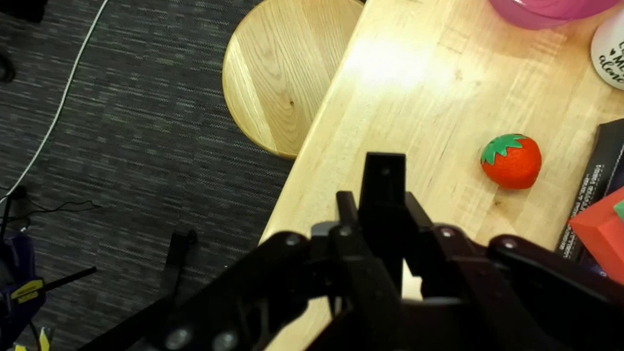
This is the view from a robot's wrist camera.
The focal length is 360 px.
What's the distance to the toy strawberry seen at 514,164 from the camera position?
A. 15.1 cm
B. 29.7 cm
B
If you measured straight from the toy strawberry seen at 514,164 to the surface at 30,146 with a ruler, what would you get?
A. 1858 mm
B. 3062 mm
A
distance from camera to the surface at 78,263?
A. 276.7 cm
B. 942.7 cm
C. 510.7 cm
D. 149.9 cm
D
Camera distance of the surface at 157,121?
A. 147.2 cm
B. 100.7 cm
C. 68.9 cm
A
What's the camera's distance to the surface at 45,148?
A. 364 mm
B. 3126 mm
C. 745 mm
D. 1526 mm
D
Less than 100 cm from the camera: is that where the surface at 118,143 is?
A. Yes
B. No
B
